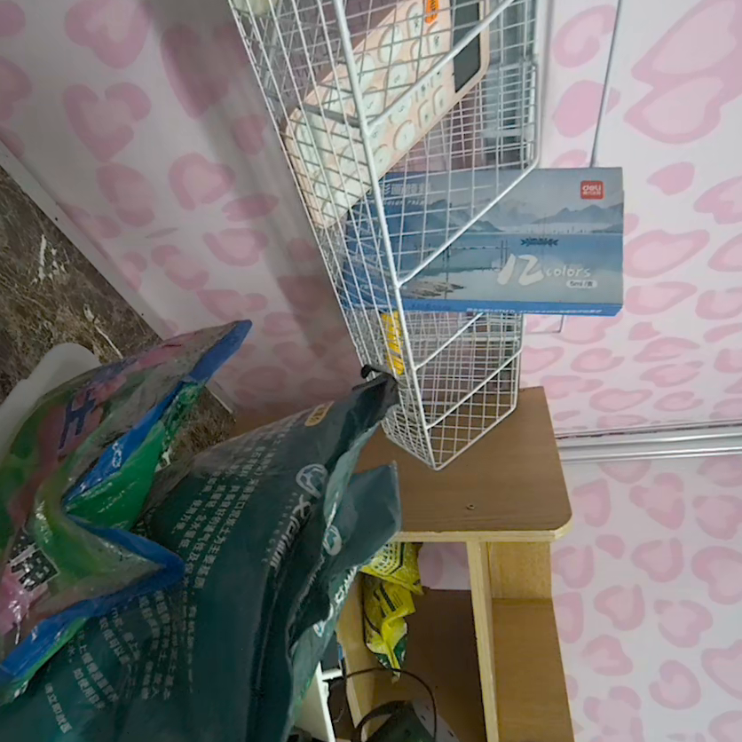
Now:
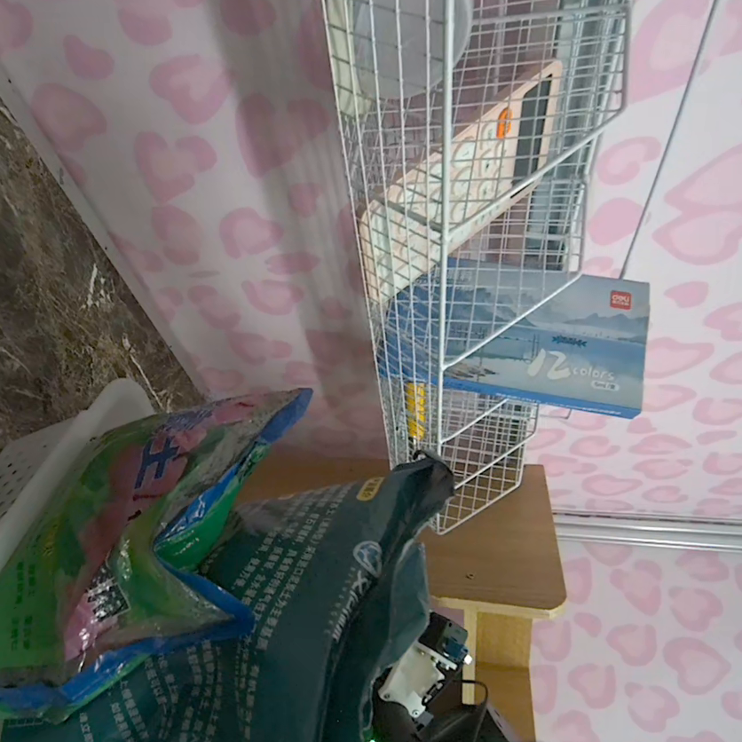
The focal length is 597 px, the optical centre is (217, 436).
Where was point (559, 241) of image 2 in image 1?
[517, 135]
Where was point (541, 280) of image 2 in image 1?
[494, 176]
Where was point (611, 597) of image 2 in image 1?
[632, 515]
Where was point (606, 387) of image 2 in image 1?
[583, 285]
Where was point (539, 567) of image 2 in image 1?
[542, 489]
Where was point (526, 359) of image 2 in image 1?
[495, 268]
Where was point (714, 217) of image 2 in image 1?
[689, 86]
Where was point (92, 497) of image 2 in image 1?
[22, 463]
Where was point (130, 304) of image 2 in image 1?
[90, 274]
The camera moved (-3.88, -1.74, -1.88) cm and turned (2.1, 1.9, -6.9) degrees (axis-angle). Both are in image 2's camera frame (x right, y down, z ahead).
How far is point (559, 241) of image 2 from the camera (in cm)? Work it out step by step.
Match in image 1: (517, 135)
Lens distortion: small, but non-square pixels can throw off triangulation
Estimated depth ≈ 44.4 cm
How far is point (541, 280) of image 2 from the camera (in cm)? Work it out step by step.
Match in image 1: (494, 176)
Lens distortion: small, but non-square pixels can throw off triangulation
Estimated depth ≈ 45.9 cm
